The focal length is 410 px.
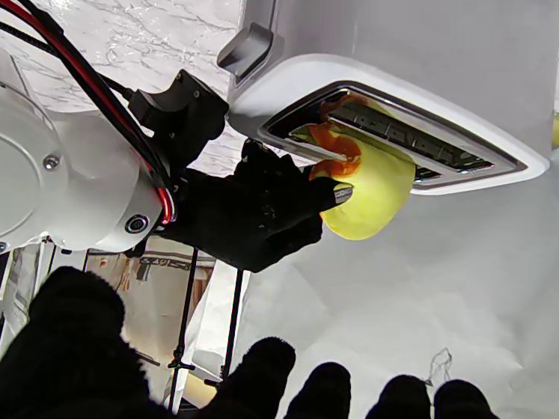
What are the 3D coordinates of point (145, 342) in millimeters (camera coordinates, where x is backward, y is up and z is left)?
(-1841, -597, 599)

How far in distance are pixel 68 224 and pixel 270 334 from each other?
35.84 inches

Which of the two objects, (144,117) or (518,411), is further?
(518,411)

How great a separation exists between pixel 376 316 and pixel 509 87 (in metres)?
0.717

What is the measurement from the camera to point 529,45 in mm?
262

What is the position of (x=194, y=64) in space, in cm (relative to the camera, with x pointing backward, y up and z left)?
(-54.2, 19.0, 11.1)

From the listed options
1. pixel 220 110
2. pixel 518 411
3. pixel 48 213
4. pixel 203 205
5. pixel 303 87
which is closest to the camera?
pixel 48 213

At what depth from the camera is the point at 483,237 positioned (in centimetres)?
80.7

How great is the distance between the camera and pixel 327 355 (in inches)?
36.67

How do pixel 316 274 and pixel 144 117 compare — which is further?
pixel 316 274

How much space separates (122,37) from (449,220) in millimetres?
685

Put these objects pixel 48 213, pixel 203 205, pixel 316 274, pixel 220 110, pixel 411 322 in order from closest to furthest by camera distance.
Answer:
pixel 48 213
pixel 220 110
pixel 203 205
pixel 411 322
pixel 316 274

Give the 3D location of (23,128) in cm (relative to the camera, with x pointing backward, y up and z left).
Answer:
(-15.4, 3.0, 9.5)

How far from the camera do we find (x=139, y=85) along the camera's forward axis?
62.8 cm

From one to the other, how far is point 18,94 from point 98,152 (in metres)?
0.047

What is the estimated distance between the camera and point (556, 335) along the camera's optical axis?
2.348 ft

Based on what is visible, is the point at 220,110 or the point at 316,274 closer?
the point at 220,110

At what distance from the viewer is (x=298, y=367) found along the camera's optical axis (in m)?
0.964

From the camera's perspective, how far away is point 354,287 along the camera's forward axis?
0.933 metres

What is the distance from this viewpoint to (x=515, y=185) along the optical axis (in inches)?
31.40

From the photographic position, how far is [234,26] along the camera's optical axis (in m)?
0.450

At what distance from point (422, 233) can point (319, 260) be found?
0.858 feet

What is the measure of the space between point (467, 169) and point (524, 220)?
590 millimetres
